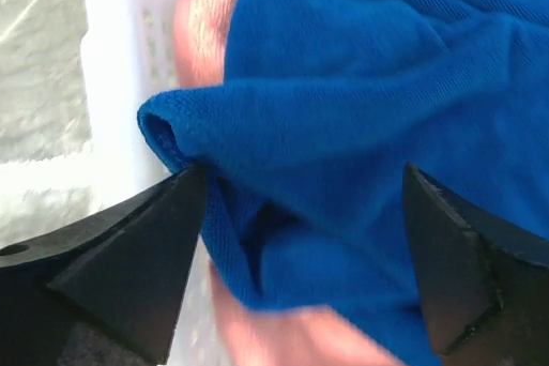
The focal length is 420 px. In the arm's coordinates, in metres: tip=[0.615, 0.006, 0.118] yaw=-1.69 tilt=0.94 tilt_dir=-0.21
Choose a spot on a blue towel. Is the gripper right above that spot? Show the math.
Blue towel: pixel (499, 76)
Spot straight below the gripper: (301, 175)
Gap right in the image ≈ 0.078 m
Gap up in the image ≈ 0.038 m
Image right, in the arm's axes = (cos(yaw), sin(yaw)) = (cos(-1.69), sin(-1.69)) = (-0.119, -0.993)
Image up, in the arm's axes = (-sin(yaw), cos(yaw)) = (0.993, -0.119)
Move = gap right * image right + gap up * image up = 0.078 * (-0.119, -0.993) + 0.038 * (0.993, -0.119) = (0.028, -0.082) m
Goal = tip + move = (0.615, 0.006) + (0.028, -0.082) = (0.643, -0.076) m
Length of the move = sqrt(0.028^2 + (-0.082)^2) = 0.087 m
Lined up (within 0.02 m)? 0.087 >= 0.02, so no
